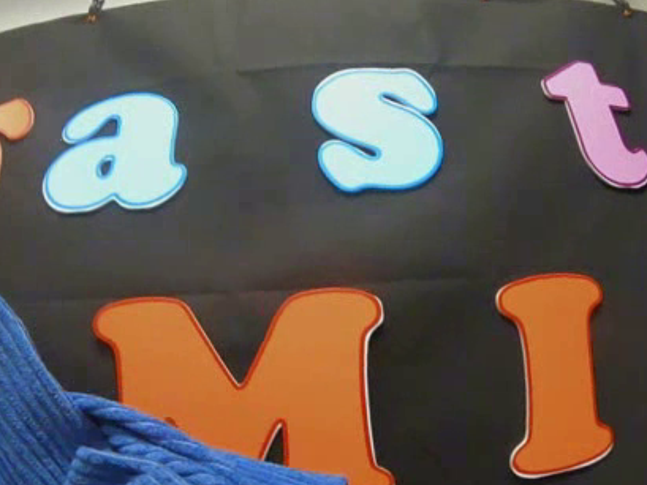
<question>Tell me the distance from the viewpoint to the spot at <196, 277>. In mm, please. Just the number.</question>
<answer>686</answer>
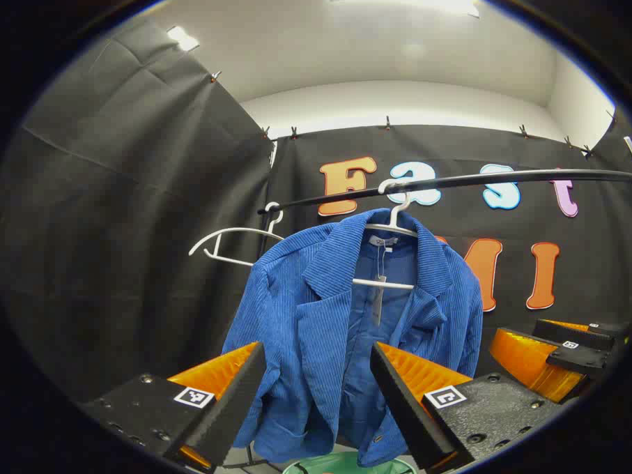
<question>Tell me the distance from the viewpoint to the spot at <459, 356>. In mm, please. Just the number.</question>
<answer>254</answer>
